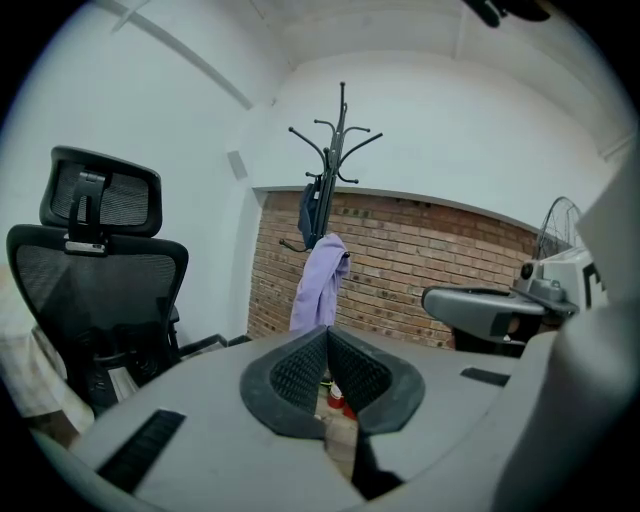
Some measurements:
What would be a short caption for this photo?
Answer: Gripper view of a room with a coat stand
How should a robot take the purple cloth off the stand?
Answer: Grip the fabric gently and lift it off
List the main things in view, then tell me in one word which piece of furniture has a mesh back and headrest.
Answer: Chair
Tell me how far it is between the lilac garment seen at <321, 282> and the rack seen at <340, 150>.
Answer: 0.516 meters
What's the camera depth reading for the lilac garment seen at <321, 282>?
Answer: 0.445 meters
